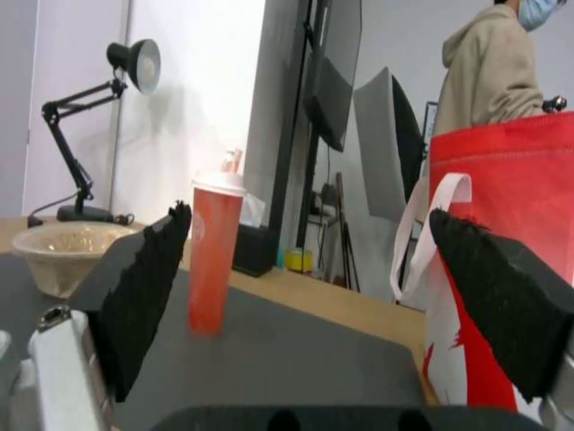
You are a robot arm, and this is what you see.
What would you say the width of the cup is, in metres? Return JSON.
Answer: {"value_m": 0.064}
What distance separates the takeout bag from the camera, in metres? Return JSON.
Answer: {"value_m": 0.267}
